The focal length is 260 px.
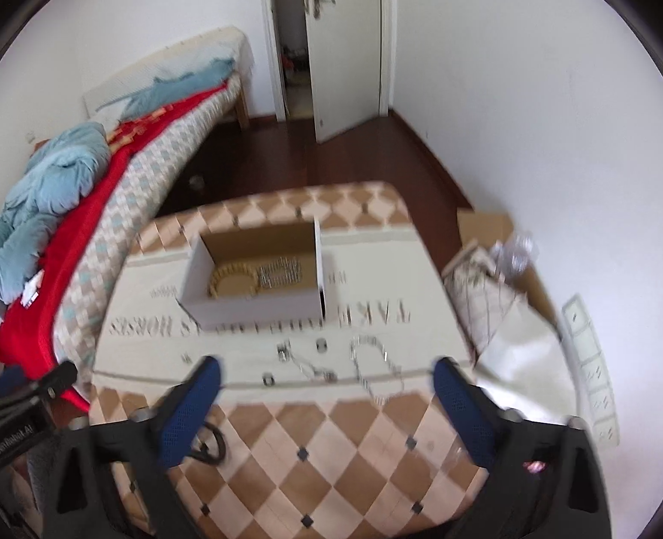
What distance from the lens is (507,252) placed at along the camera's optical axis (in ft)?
2.385

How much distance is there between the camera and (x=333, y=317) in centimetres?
34.4

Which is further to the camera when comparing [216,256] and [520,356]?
[520,356]

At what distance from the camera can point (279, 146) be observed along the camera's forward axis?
5.317ft

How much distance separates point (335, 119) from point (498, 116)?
1.156 m

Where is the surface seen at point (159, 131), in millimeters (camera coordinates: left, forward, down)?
(709, 822, -592)

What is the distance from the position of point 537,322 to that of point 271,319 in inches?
28.17

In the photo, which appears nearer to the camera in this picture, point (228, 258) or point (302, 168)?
point (228, 258)

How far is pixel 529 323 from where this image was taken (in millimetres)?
575

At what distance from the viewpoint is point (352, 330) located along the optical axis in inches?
13.07

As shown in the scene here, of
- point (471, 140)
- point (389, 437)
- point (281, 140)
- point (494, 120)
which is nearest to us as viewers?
point (389, 437)

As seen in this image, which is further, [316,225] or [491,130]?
[491,130]

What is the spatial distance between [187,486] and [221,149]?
1.984 meters

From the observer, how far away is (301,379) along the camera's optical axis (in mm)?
293

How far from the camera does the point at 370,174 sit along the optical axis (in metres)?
1.360

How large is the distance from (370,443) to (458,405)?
214 mm

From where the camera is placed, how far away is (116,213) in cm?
51.6

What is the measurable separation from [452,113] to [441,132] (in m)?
0.159

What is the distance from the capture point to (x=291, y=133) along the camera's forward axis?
1751 millimetres

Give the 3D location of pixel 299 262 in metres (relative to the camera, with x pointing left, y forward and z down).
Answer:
(0.049, 0.402, -0.010)

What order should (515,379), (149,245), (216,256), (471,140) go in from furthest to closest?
(471,140) > (515,379) > (149,245) > (216,256)

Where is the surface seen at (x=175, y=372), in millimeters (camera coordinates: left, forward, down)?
(212, 294, 137)

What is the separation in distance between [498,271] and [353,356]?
2.014ft
